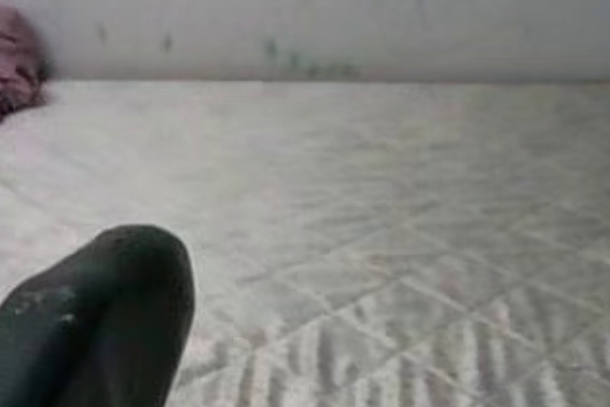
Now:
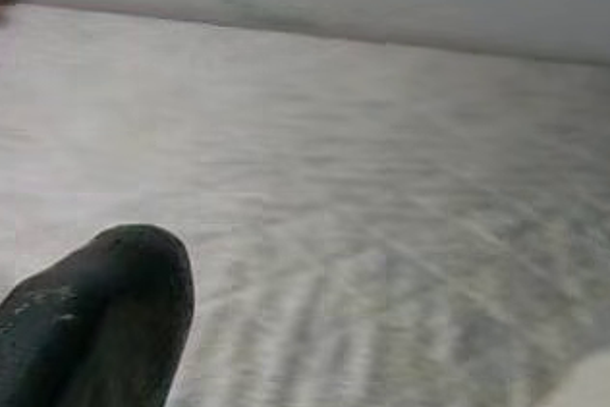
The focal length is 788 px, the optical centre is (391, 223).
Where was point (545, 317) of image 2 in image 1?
out of view
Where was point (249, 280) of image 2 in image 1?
[407, 337]
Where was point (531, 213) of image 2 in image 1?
out of view
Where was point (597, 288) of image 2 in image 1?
out of view
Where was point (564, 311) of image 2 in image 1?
out of view
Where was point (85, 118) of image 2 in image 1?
[173, 190]
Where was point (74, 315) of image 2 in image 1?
on the gripper
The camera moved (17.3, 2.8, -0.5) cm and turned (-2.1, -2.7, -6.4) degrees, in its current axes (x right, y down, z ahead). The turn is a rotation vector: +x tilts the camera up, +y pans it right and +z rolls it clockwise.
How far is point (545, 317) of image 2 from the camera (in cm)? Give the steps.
Same point in image 1: out of view, so can't triangulate
Depth ≈ 74.2 cm
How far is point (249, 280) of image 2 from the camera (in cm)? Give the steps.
Same point in image 1: (407, 337)
Lens distortion: small
Without the rotation = (407, 337) rotated by (2.1, 2.7, 6.4) degrees = (433, 311)
Parallax in x = 433 - 249 = 184 px
Pixels from centre = 433 - 391 = 42 px
Depth = (focal length × move right - pixels from centre × move ahead) / parallax = (788 × 17.3 - 42 × (-0.5)) / 184 = (13632.4 - (-21)) / 184 = 13653.4 / 184 = 74.2 cm
